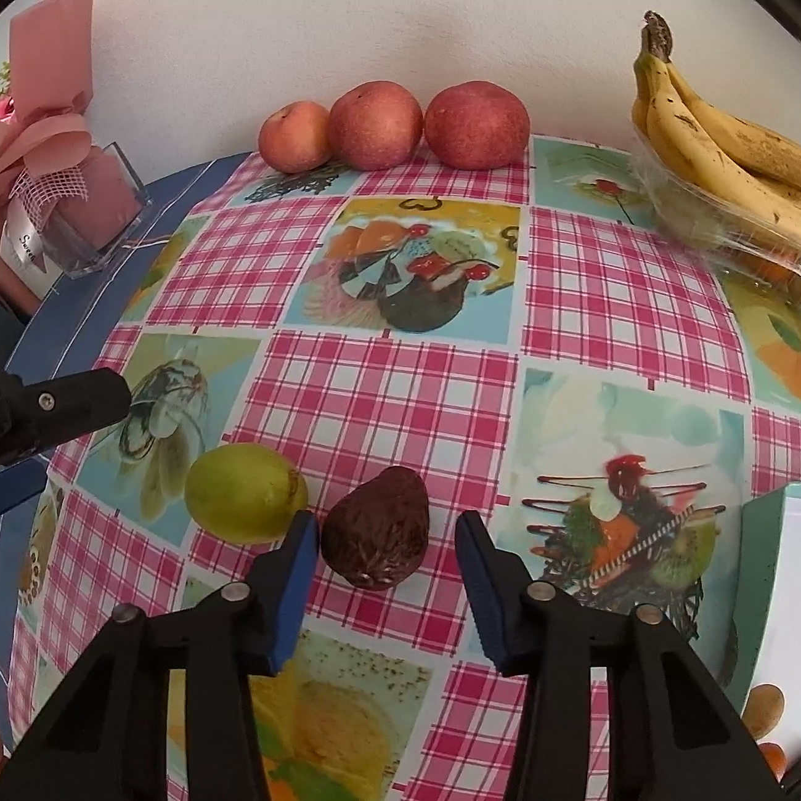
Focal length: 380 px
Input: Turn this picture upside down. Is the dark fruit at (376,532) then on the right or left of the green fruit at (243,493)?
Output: Left.
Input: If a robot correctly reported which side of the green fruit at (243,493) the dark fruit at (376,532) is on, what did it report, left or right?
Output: Right.
